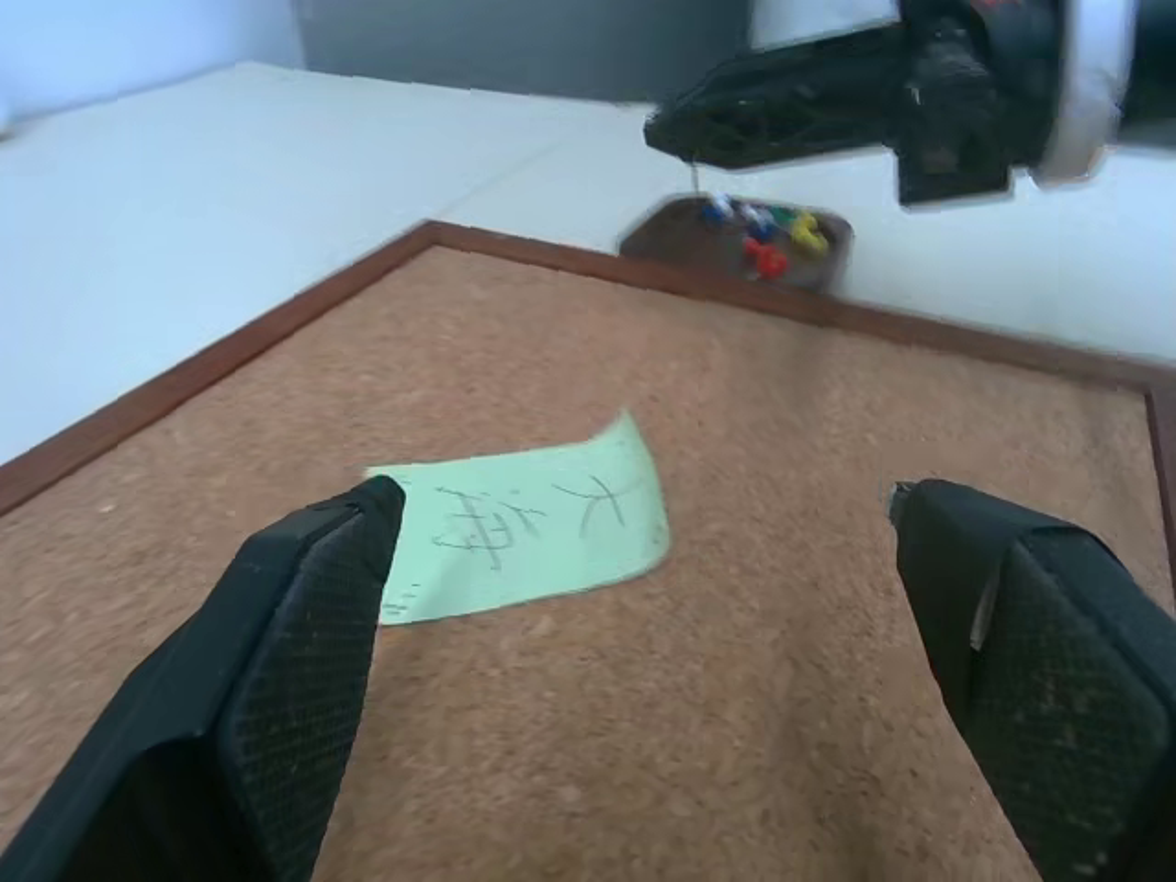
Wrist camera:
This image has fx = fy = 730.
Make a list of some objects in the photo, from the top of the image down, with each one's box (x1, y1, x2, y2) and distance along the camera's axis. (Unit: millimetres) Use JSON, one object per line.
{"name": "colorful push pin", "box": [702, 195, 735, 226], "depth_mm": 329}
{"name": "brown tray", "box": [619, 197, 853, 294], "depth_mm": 311}
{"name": "colorful push pin", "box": [741, 204, 777, 244], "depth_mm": 315}
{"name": "colorful push pin", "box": [790, 211, 829, 257], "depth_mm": 305}
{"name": "brown framed cork board", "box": [0, 222, 1176, 880], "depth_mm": 135}
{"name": "colorful push pin", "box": [744, 237, 788, 281], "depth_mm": 284}
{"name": "green paper note", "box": [368, 413, 671, 625], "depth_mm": 170}

